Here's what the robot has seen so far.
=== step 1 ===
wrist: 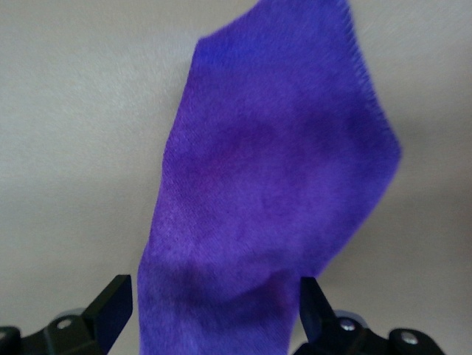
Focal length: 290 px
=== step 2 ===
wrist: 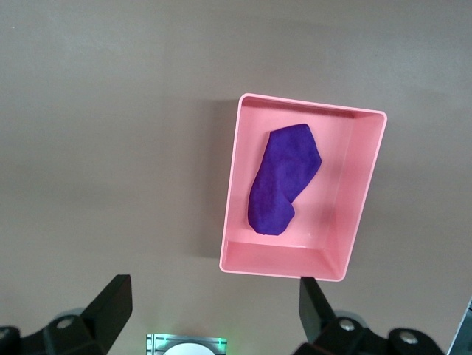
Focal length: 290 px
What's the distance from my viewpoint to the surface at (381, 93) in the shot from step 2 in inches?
21.3 inches

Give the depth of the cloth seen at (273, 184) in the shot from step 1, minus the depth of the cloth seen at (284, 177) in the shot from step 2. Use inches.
-15.9 inches

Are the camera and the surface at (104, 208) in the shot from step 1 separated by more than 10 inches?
No

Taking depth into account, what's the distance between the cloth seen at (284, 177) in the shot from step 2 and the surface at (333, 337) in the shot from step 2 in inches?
18.3 inches

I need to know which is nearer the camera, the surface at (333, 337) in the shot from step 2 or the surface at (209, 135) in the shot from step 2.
The surface at (333, 337) in the shot from step 2

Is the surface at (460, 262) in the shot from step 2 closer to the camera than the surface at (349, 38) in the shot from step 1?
No

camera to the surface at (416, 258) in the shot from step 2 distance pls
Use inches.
25.6 inches

